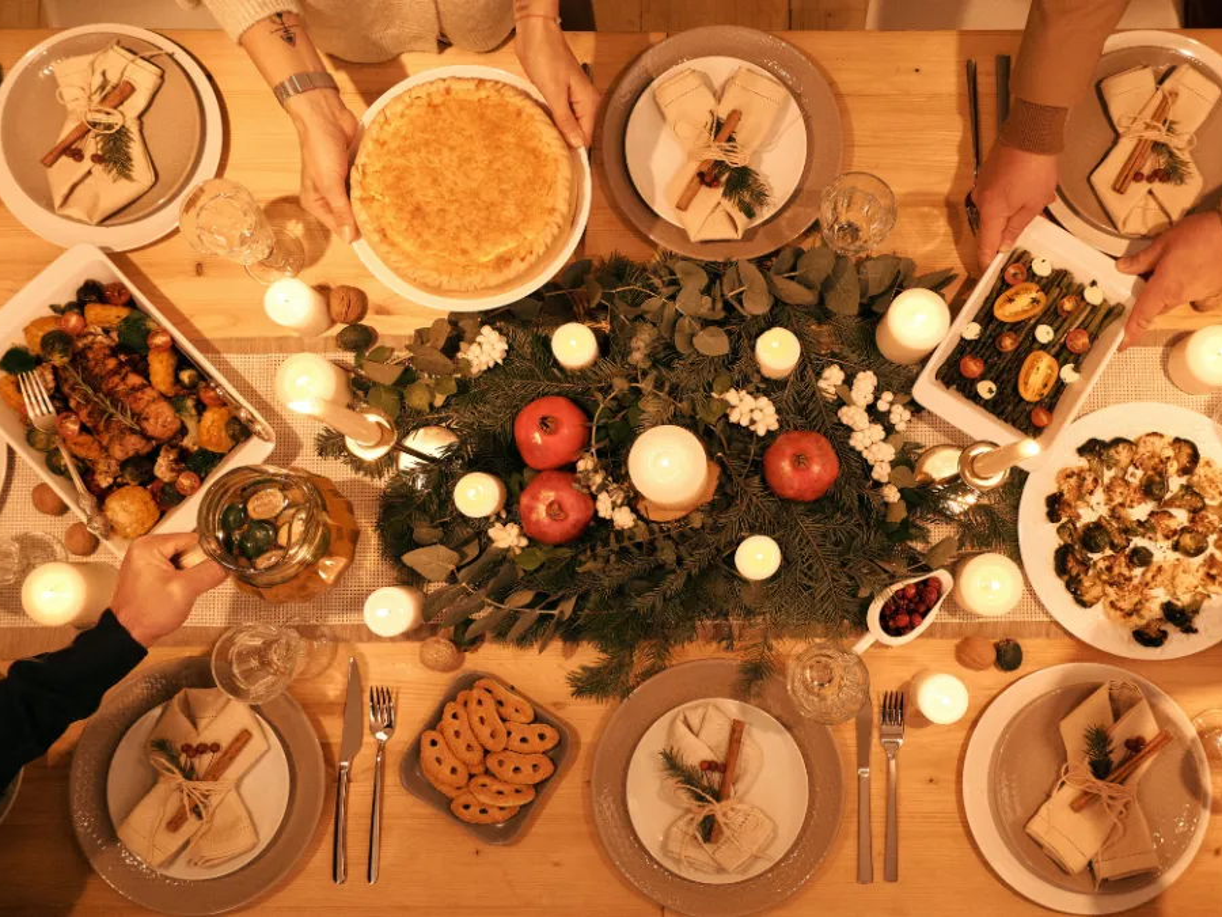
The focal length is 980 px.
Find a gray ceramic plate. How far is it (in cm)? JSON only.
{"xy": [774, 65], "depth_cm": 107.4}
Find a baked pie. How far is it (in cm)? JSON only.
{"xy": [462, 185], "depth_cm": 100.3}
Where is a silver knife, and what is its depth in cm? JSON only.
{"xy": [342, 768], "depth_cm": 100.0}
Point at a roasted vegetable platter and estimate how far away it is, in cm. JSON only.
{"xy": [109, 396], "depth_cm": 100.3}
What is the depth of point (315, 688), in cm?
102.3
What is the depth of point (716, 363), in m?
0.987
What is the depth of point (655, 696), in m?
1.012
